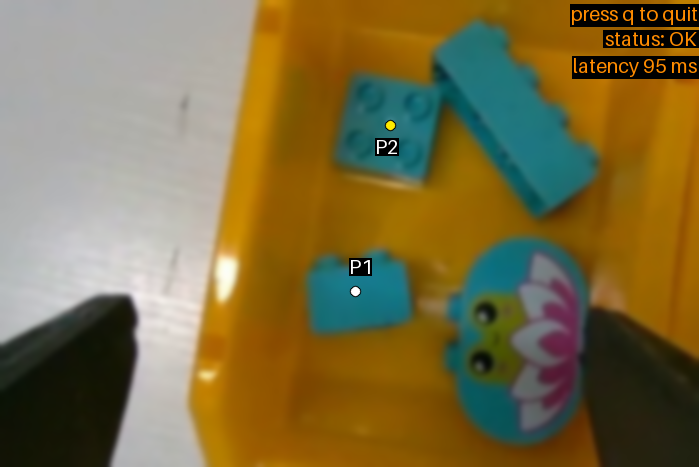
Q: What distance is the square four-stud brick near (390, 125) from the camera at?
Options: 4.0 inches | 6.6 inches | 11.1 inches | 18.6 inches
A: 11.1 inches
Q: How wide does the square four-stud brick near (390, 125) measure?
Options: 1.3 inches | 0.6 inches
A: 1.3 inches
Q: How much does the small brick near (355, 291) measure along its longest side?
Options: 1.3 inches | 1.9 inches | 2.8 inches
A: 1.3 inches
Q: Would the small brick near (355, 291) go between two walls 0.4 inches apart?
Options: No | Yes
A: No
